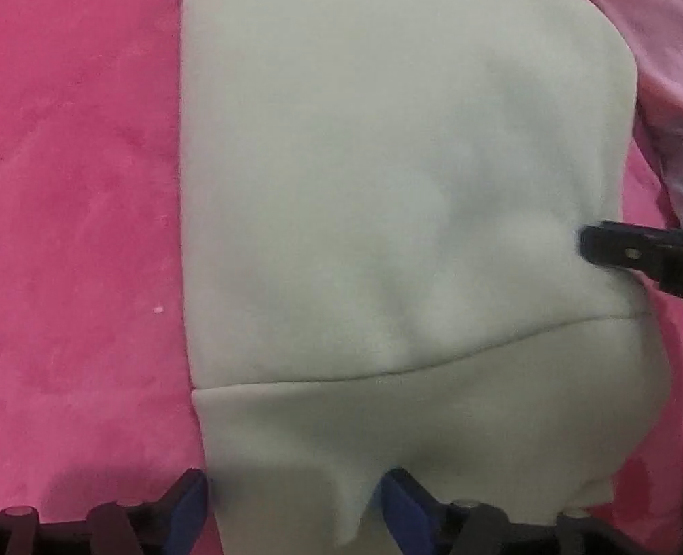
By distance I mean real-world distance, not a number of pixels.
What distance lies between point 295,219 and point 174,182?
0.156 feet

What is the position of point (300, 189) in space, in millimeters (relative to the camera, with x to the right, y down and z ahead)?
(-12, -26, 150)

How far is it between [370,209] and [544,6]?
14.7 centimetres

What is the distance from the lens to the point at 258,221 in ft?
0.482

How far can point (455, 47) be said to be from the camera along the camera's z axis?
7.00 inches

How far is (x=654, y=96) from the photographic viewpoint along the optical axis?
297 millimetres

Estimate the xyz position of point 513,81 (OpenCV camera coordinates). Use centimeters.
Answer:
(6.9, -8.0, 18.5)

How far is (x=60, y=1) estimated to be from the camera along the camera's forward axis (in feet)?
0.526

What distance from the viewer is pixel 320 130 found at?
0.507 feet

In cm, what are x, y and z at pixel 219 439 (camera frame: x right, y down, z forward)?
(-3.5, 4.6, 13.7)

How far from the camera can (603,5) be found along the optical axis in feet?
1.048

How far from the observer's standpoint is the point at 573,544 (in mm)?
77

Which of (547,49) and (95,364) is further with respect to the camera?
(547,49)

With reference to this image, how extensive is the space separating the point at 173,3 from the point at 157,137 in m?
0.068

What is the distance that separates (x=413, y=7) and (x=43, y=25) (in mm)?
142

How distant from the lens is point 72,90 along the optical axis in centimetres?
15.6

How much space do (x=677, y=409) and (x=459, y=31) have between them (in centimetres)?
26.5

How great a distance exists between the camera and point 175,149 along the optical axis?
0.166 meters

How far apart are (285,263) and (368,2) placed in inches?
4.19
